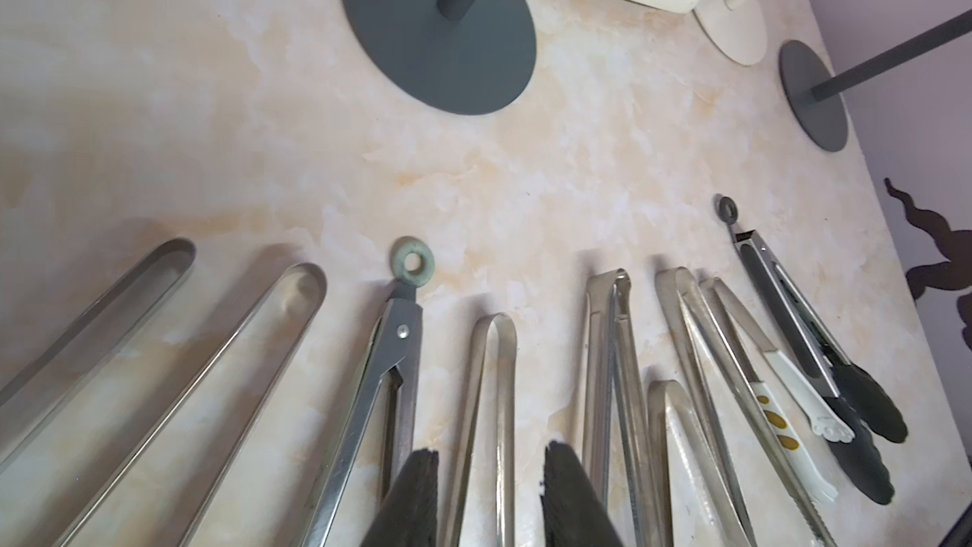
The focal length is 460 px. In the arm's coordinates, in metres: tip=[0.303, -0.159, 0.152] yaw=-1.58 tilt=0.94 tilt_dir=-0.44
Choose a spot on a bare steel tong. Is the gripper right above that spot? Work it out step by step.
Bare steel tong: pixel (507, 397)
Going straight down, the gripper lands at: (346, 435)
Error right in the picture ≈ 0.089 m
Error up in the picture ≈ 0.014 m
Picture right, in the arm's axes = (cos(yaw), sin(yaw)) = (cos(-1.58), sin(-1.58)) = (-0.009, -1.000)
Picture up, in the arm's axes = (-sin(yaw), cos(yaw)) = (1.000, -0.009)
Move = error right × picture right + error up × picture up = 0.089 × (-0.009, -1.000) + 0.014 × (1.000, -0.009) = (0.013, -0.089) m
Target = tip + move = (0.303, -0.159) + (0.013, -0.089) = (0.316, -0.248) m
Length of the move = √(0.013² + (-0.089)²) = 0.090 m
Lined up (within 0.02 m)? 0.090 ≥ 0.02, so no
